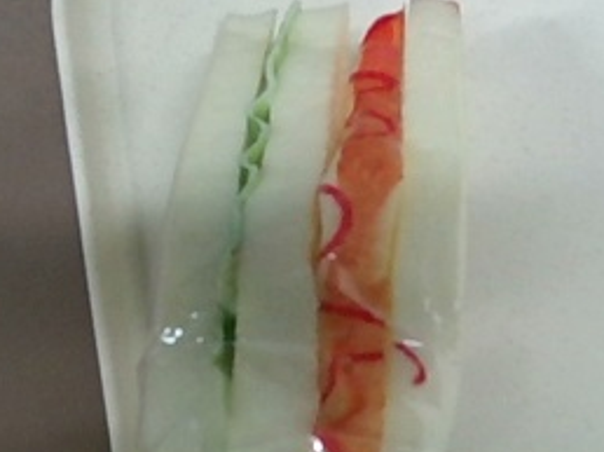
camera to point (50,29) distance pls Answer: About 0.237 m
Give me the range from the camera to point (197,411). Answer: About 0.115 m
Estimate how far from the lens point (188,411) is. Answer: About 0.115 m
